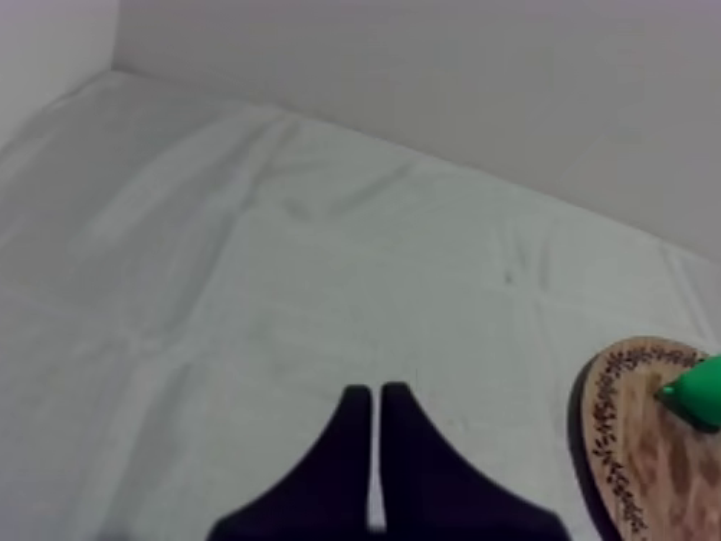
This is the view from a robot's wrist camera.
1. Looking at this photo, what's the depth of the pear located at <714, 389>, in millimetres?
~365 millimetres.
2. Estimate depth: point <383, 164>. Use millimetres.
~614 millimetres.
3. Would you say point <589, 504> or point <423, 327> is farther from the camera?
Point <423, 327>.
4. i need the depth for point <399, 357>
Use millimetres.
~391 millimetres.
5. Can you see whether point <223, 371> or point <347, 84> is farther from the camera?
Point <347, 84>.
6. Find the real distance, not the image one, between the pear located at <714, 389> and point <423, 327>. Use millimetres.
~241 millimetres.
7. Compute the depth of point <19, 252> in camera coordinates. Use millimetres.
~376 millimetres.
